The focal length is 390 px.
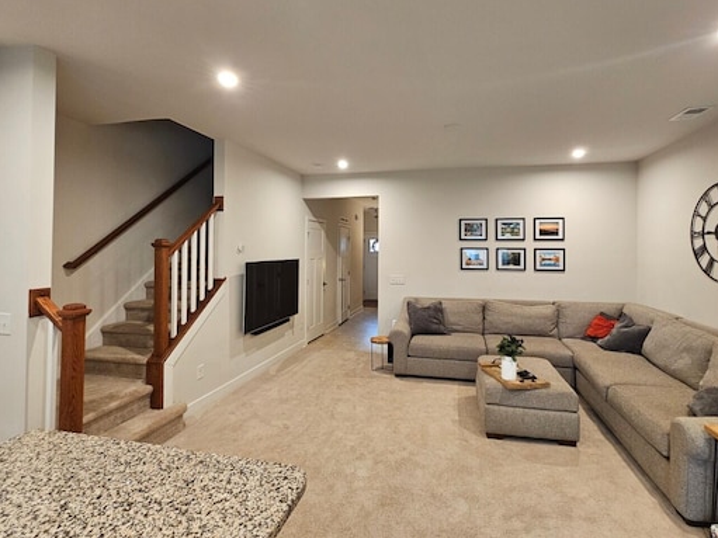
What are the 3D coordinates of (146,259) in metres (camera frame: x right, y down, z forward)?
(-2.39, -0.13, 4.52)

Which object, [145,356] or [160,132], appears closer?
[145,356]

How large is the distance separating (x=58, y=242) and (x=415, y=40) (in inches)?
137

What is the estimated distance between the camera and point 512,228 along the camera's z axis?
17.1 ft

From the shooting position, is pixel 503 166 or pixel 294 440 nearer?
pixel 294 440

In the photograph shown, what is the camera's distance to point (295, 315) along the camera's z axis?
5.67m

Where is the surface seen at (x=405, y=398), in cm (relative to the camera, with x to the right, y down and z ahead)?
(49, 130, 403)

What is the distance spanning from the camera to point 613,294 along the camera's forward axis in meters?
4.91

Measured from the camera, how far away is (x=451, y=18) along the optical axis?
72.5 inches

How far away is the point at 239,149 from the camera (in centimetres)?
427

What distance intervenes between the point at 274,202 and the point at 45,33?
10.1 ft

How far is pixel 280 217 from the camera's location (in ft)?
17.3

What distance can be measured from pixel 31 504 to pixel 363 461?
223 centimetres

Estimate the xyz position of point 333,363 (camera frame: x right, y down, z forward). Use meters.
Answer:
(-0.32, 1.23, 5.27)

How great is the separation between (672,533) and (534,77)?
276 cm

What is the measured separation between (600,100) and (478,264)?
284 centimetres

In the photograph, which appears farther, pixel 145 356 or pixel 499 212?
pixel 499 212

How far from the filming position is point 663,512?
2.26m

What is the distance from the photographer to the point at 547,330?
4.76 meters

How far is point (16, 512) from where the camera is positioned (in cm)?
90

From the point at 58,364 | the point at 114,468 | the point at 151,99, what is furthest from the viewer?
the point at 151,99

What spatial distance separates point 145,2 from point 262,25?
1.72 feet

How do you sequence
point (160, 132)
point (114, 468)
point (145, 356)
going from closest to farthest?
point (114, 468) → point (145, 356) → point (160, 132)
